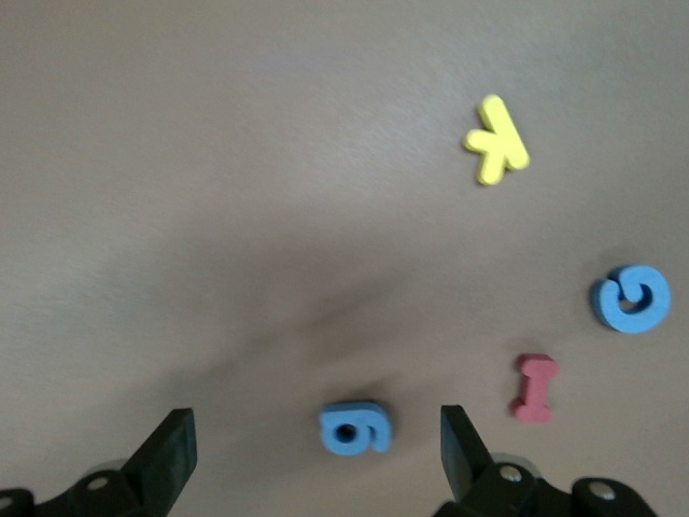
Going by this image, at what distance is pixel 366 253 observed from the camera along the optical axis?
0.637 ft

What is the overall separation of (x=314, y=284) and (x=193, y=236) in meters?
0.061

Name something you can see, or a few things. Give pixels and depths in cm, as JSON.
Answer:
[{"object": "blue letter", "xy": [354, 428], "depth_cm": 20.5}]

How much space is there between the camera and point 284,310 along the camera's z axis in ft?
0.651

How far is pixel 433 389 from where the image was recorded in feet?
0.670

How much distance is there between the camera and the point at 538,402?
19.7cm

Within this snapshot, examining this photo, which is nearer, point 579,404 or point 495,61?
point 495,61

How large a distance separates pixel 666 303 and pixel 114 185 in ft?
0.851

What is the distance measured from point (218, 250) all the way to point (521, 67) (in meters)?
0.159

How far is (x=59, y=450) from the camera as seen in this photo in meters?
0.210

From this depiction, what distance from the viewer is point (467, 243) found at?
193 millimetres

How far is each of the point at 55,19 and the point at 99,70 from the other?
2.7 cm

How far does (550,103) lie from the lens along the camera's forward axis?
184mm

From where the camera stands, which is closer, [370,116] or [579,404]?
[370,116]

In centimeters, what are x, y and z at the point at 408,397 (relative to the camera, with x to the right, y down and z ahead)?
(3.0, 6.8, 20.5)

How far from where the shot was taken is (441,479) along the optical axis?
0.695 feet

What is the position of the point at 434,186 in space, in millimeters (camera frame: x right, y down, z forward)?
(40, -33, 189)
